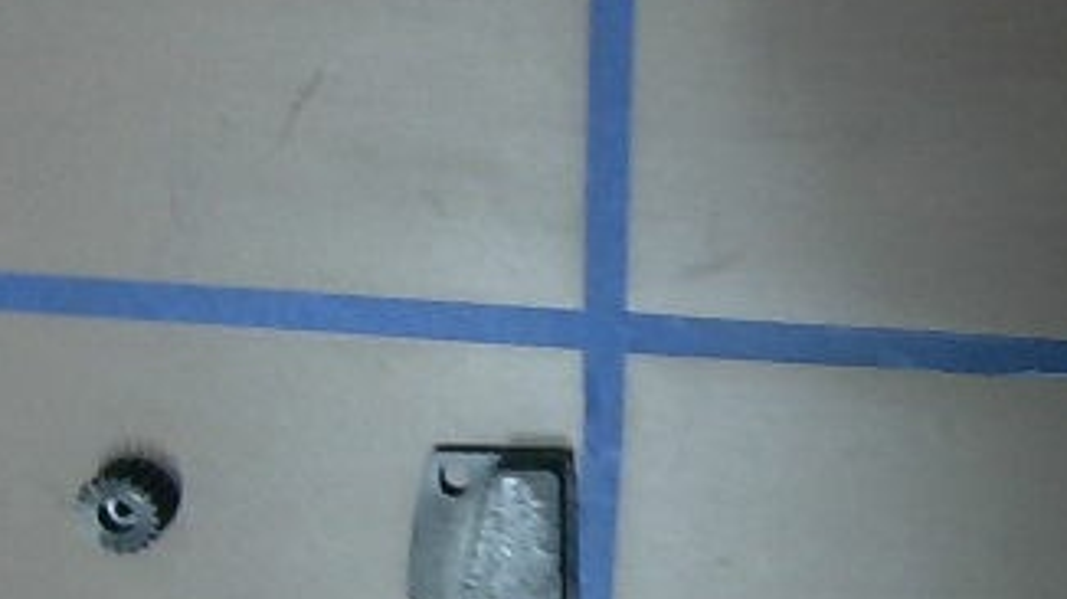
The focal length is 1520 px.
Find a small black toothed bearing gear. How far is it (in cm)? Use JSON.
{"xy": [132, 499], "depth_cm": 36.1}
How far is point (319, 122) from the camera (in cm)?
34.3
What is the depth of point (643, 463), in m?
0.365
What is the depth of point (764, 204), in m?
0.345
